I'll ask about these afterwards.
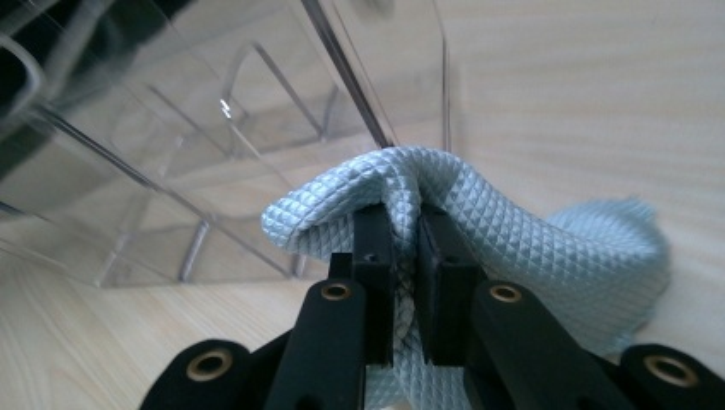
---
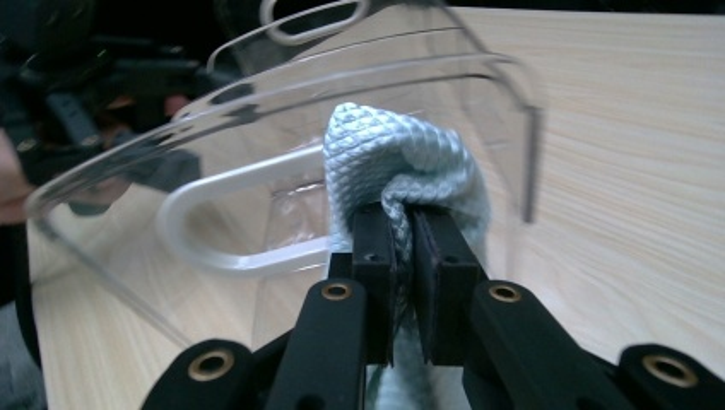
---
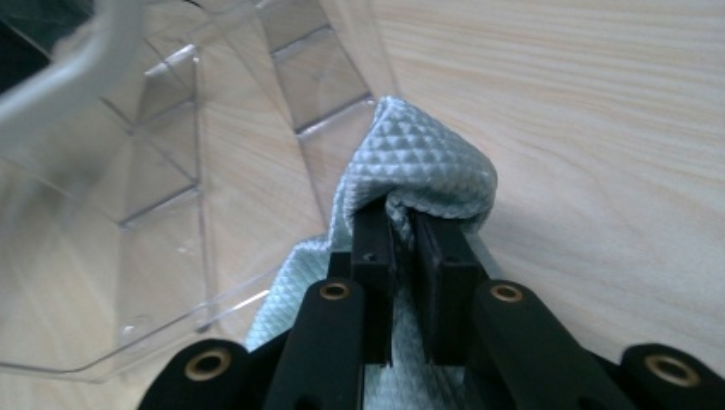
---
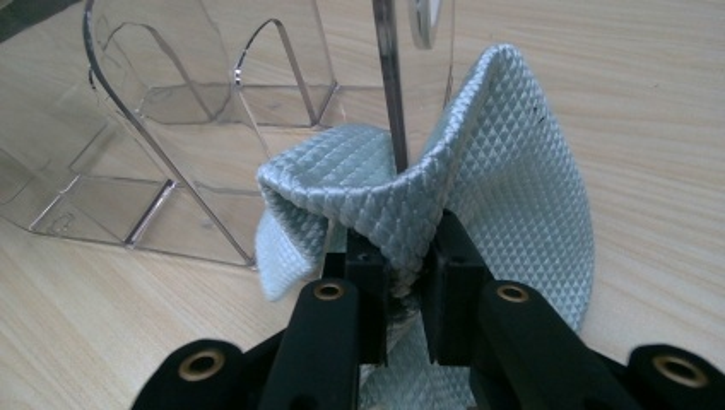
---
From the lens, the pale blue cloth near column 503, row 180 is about 103 millimeters away.
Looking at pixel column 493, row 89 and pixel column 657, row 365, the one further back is pixel column 493, row 89.
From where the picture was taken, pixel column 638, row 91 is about 215 millimeters away.
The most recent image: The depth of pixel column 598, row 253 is 162 millimeters.
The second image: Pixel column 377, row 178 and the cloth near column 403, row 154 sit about 9 millimeters from each other.
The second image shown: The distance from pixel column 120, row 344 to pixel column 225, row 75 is 191 millimeters.
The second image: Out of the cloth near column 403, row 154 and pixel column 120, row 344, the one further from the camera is pixel column 120, row 344.
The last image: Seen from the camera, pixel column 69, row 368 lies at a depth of 171 millimeters.
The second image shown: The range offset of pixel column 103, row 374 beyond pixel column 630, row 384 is 174 millimeters.
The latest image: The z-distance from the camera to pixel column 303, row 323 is 60 millimeters.
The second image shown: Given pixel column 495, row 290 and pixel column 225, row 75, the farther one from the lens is pixel column 225, row 75.
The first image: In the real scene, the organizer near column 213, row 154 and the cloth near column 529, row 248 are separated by 257 millimeters, point to point.
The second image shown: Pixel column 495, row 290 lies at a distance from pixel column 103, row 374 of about 257 millimeters.
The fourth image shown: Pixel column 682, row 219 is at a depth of 165 millimeters.
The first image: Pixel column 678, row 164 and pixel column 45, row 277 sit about 404 millimeters from each other.
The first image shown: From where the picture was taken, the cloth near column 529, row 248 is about 95 millimeters away.
